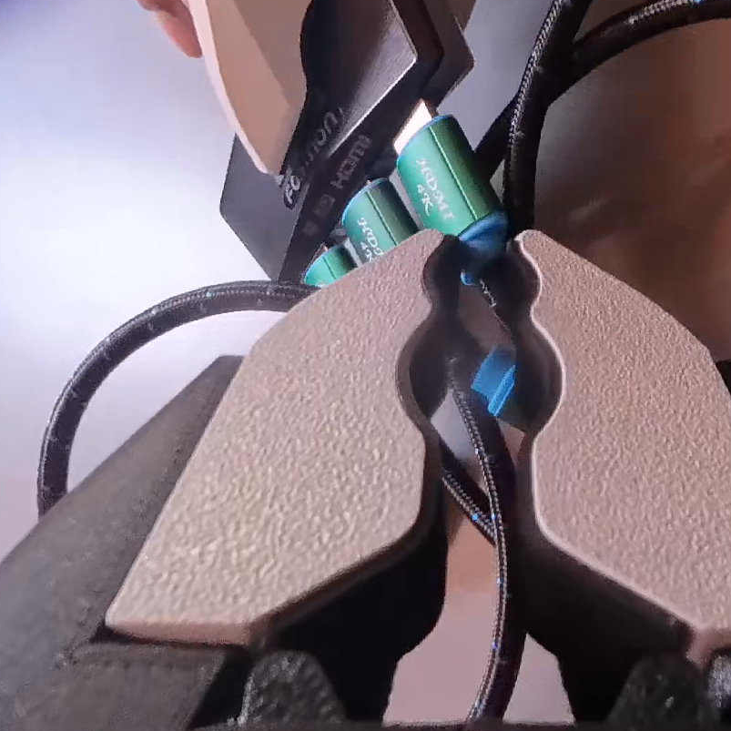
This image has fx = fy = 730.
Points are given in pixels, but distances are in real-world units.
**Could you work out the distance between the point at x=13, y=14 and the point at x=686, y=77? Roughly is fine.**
around 35 cm

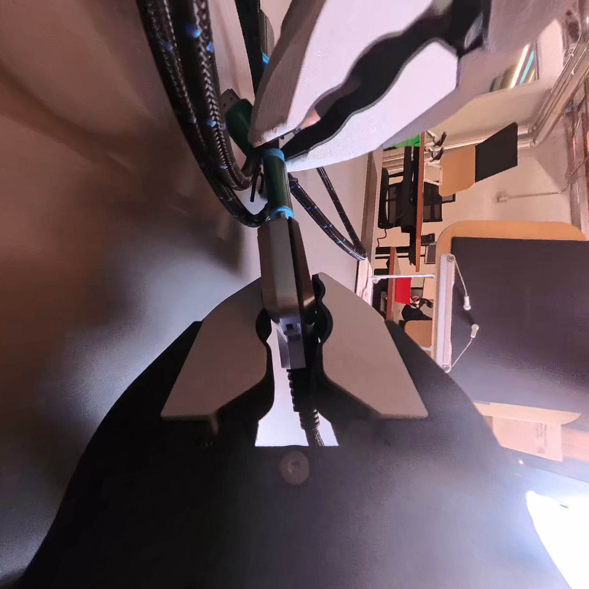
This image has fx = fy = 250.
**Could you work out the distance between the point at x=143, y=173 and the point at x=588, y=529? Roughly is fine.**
around 79 cm

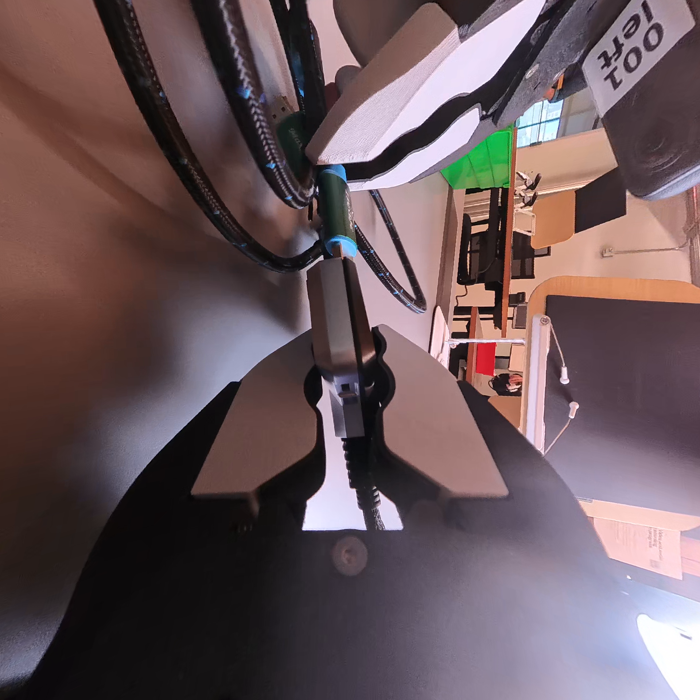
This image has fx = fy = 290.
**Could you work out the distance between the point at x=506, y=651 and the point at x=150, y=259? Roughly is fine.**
around 13 cm

